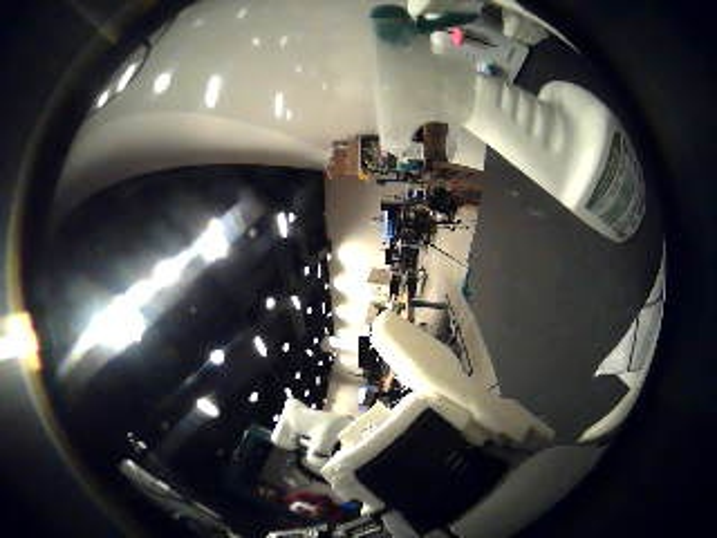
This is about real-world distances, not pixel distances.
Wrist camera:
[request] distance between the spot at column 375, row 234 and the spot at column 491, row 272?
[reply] 5.03 m
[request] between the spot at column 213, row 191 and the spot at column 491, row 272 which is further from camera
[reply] The spot at column 213, row 191
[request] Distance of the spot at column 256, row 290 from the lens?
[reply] 3.36 m
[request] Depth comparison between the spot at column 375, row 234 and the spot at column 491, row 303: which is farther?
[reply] The spot at column 375, row 234
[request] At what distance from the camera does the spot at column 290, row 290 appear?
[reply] 4.37 m
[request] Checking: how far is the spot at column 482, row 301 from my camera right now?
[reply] 0.33 m
